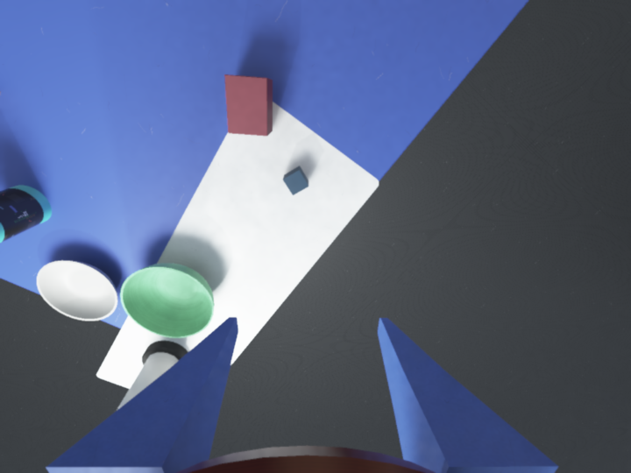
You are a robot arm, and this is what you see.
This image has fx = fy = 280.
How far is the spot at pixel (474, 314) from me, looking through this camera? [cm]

157.9 centimeters.

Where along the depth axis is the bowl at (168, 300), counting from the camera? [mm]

522 millimeters.

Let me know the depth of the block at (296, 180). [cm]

40.5 centimeters.

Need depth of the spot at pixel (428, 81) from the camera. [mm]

377 millimeters.

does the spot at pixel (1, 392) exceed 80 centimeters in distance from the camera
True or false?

True.

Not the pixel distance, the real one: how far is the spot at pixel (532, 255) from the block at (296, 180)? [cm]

150.7 centimeters.

